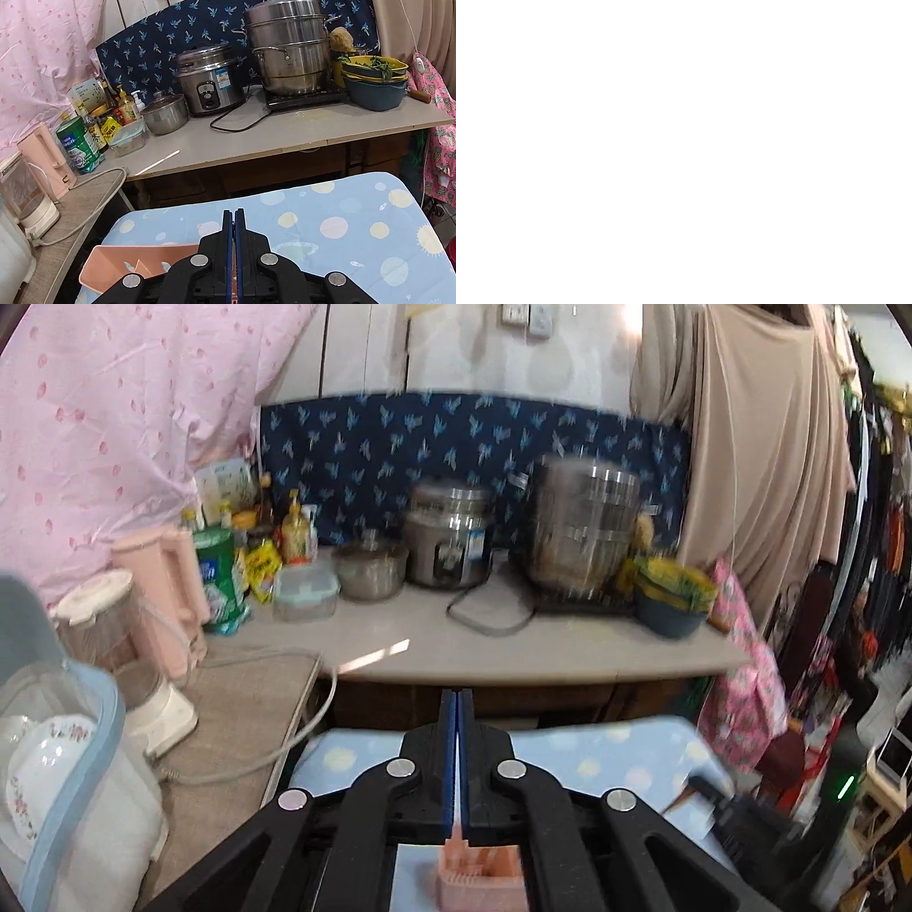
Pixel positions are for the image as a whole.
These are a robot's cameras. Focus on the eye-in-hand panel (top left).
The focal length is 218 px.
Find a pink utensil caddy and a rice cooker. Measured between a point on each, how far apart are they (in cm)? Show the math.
Pink utensil caddy: pixel (120, 264), depth ≈ 23.1 cm
Rice cooker: pixel (207, 86), depth ≈ 74.7 cm
Difference across the image ≈ 41.3 cm
Depth difference = 74.7 - 23.1 = 51.6 cm
Distance = √(difference across the image² + depth difference²) = √(41.3² + 51.6²) = 66.1 cm
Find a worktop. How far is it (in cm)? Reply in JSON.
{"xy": [354, 230], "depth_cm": 30.5}
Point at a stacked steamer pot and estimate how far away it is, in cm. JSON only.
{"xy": [287, 47], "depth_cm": 57.0}
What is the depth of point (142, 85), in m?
1.078
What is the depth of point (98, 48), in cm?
91.5
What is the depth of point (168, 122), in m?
0.786
